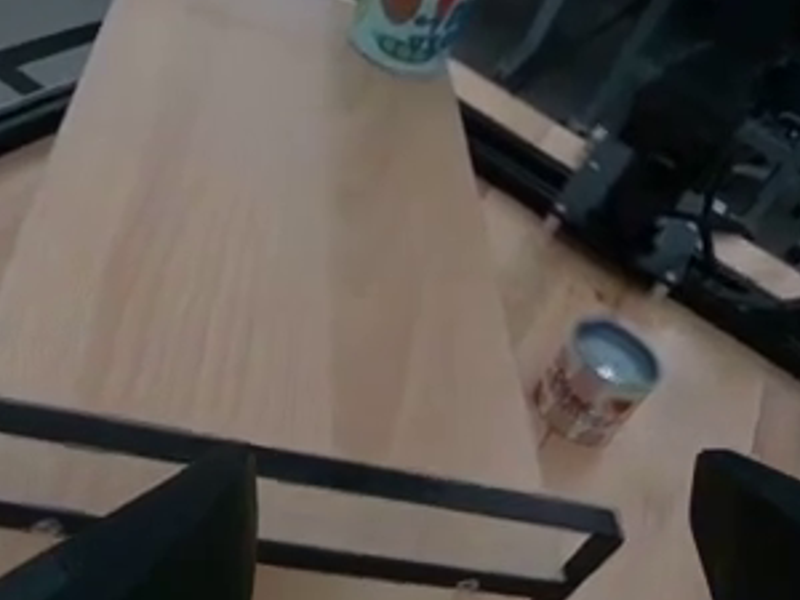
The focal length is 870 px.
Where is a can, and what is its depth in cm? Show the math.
Position in the image: (598, 380)
Endpoints: (561, 433), (631, 333)
Span in pixels = sqrt((631 - 561)**2 + (433 - 333)**2) = 122 px
Physical span ~ 8.1 cm
Depth = focal length * physical span / span in pixels = 870 * 8.1 / 122 = 57.8 cm
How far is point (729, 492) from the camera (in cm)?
9.8
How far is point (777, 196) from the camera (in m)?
2.91
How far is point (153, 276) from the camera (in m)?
0.32
